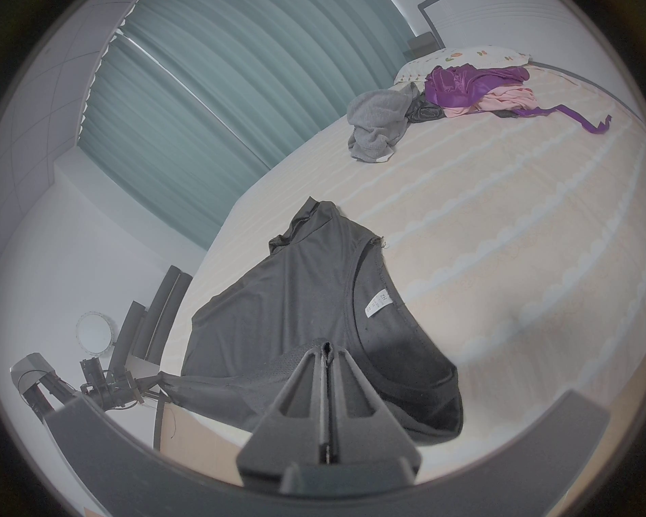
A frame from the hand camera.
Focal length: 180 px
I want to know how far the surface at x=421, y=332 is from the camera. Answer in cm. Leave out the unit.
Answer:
14.1
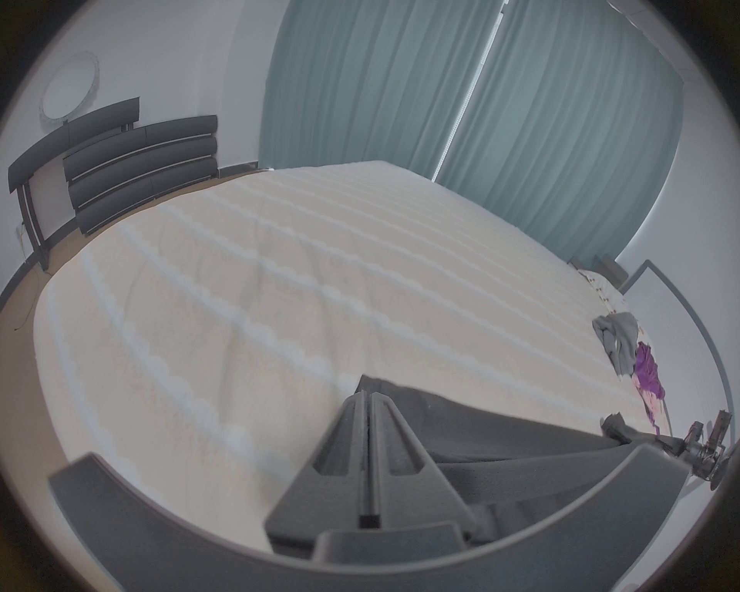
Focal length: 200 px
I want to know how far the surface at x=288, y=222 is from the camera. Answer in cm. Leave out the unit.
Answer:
28.6
